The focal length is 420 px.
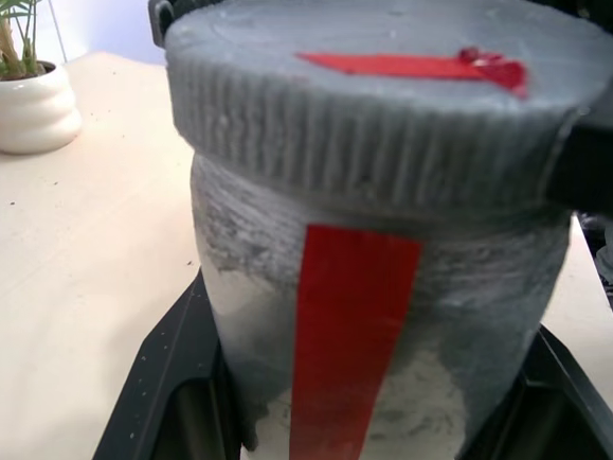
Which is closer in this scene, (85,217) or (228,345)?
(228,345)

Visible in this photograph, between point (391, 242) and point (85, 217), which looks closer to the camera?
point (391, 242)

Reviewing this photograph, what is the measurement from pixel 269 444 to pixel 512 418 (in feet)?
0.12

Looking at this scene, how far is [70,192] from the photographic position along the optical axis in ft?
1.26

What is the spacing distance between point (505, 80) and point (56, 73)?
0.51 m

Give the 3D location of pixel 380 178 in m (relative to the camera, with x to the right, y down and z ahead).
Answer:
(0.009, -0.006, 0.049)

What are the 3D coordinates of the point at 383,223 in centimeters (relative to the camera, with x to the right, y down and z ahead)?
(1.0, -0.1, 5.2)

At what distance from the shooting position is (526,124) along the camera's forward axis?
0.04m

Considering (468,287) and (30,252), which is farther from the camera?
(30,252)

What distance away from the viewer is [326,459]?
61 mm

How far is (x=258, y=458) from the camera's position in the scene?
6.8cm

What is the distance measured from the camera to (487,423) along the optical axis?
62 millimetres

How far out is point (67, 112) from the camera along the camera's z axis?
455 millimetres

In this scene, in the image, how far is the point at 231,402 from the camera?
0.06 m

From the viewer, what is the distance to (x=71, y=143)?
0.47 meters

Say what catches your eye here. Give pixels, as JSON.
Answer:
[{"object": "jar", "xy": [373, 321]}]

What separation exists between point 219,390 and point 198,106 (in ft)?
0.13

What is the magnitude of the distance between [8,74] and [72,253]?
0.25 meters
